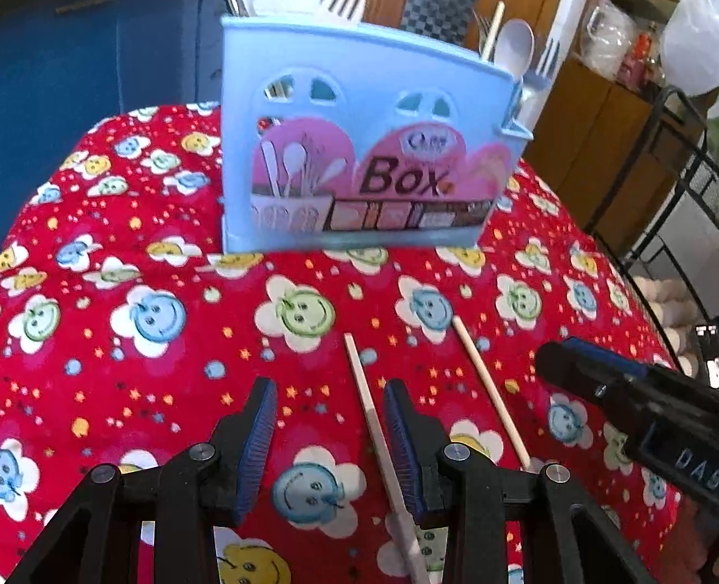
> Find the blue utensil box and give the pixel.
(x=368, y=141)
